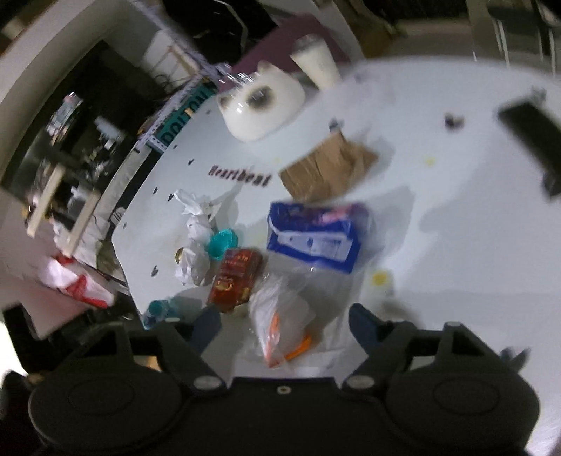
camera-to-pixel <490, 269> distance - 7.0 inches
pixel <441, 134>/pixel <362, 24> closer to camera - pixel <441, 134>
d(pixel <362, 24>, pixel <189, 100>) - 67.0 inches
